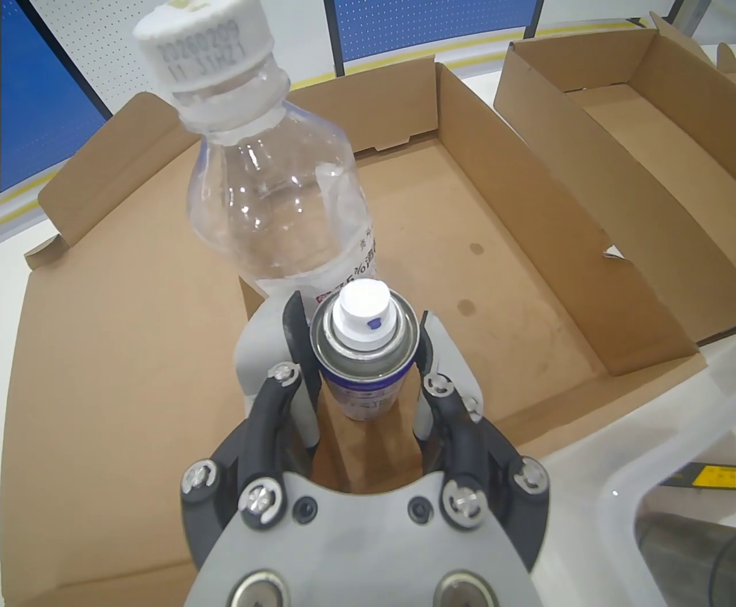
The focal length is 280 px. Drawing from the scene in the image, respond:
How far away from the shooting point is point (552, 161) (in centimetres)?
25.6

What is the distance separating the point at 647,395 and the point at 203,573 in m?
0.176

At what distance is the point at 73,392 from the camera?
0.193 metres

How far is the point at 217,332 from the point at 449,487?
0.480 feet

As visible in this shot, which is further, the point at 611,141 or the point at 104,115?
the point at 104,115

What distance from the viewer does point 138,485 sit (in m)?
0.147

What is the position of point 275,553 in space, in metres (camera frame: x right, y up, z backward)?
(-0.017, -0.047, -0.052)

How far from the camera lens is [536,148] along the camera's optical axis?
27.0 centimetres

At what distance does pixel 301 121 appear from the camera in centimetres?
7.9

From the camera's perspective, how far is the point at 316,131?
0.083m

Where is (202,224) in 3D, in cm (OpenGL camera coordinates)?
(-5.4, 3.1, -9.1)

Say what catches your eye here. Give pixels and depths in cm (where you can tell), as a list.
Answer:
- small spray can (363, 338): 9.6 cm
- clear plastic bottle (275, 189)

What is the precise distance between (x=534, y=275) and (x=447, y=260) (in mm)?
69

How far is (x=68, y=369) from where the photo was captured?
0.204 metres

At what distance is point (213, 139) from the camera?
71mm

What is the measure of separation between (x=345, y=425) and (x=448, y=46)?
262.5 centimetres

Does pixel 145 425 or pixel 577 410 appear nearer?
pixel 577 410
